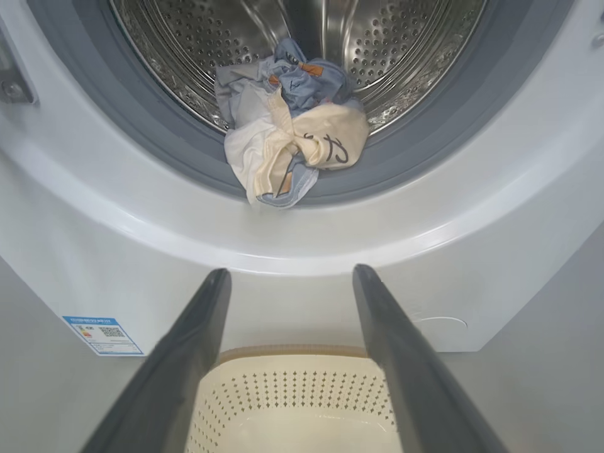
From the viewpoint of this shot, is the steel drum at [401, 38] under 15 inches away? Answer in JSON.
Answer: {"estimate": false}
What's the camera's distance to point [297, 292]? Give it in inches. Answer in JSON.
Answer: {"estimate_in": 13.0}
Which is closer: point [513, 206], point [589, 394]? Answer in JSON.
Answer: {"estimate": "point [513, 206]"}
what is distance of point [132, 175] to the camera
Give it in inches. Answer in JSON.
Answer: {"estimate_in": 9.5}
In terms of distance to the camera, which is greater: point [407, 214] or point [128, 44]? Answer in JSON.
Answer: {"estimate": "point [407, 214]"}
